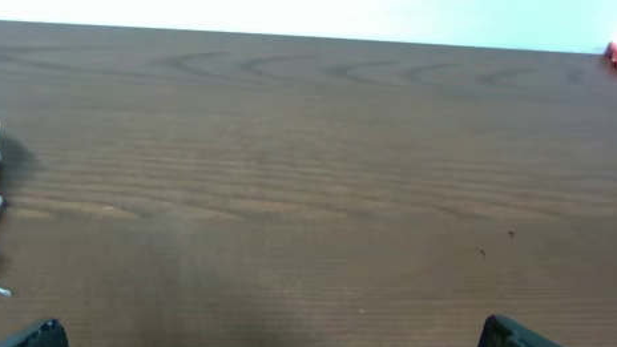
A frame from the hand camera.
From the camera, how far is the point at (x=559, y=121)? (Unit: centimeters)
52.2 centimeters

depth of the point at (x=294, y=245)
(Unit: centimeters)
31.2 centimeters

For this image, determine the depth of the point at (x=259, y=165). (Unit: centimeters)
37.5 centimeters

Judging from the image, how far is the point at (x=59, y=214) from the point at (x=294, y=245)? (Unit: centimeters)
17.2 centimeters

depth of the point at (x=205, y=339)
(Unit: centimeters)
24.4 centimeters

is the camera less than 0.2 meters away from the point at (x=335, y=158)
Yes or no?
No

